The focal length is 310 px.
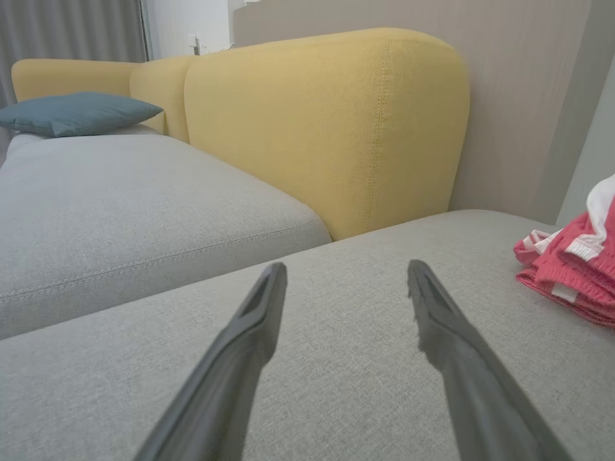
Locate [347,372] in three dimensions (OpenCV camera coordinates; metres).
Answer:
(0.027, 0.095, 0.202)

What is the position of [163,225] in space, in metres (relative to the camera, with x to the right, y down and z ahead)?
(-0.217, -0.008, 0.501)

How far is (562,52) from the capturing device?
1.700 feet

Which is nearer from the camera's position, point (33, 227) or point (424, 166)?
point (33, 227)

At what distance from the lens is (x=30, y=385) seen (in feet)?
0.682

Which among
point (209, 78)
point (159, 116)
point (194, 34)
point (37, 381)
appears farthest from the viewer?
point (194, 34)

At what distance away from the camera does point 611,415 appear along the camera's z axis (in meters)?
0.166

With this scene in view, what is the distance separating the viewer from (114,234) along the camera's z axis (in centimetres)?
46.8

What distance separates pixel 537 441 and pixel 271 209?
0.559 m

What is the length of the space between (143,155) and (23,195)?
0.362 m

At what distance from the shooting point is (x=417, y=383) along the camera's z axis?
0.191 meters

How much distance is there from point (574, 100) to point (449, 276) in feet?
1.801

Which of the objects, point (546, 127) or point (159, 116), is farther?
point (159, 116)

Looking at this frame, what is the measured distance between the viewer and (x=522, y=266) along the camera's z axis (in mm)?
338

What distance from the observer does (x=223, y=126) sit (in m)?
1.067

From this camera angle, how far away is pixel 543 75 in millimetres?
552

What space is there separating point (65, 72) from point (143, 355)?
2625 millimetres

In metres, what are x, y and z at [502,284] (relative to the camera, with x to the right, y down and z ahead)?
(0.202, 0.056, 0.299)

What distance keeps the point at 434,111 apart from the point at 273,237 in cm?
38.1

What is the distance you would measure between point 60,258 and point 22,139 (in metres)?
1.231

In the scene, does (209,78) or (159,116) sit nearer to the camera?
(209,78)

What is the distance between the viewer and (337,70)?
23.13 inches

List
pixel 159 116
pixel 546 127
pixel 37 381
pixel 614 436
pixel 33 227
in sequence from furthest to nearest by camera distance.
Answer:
pixel 159 116
pixel 546 127
pixel 33 227
pixel 37 381
pixel 614 436
